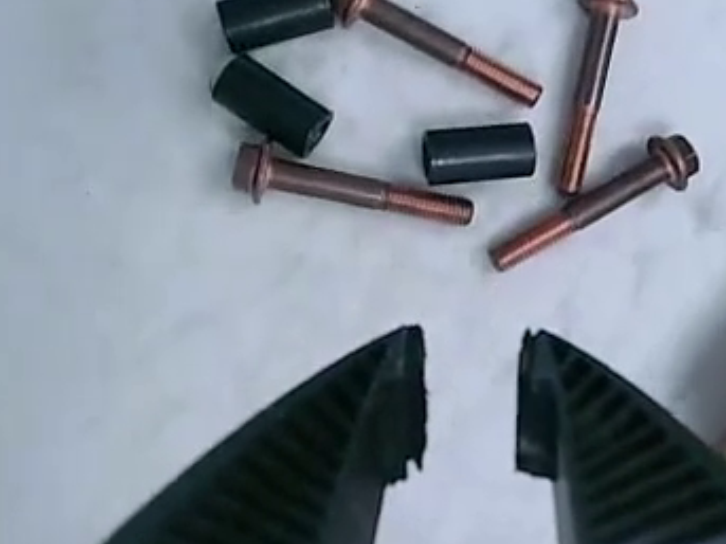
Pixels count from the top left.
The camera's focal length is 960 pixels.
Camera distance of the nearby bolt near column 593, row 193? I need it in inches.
11.9 inches

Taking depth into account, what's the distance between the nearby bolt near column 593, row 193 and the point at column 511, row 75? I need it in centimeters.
4.7 centimeters

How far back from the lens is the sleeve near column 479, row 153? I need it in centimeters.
29.6 centimeters

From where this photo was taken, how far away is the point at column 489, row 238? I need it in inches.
12.1 inches

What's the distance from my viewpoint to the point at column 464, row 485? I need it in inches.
11.8 inches

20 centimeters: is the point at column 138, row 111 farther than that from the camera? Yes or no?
yes

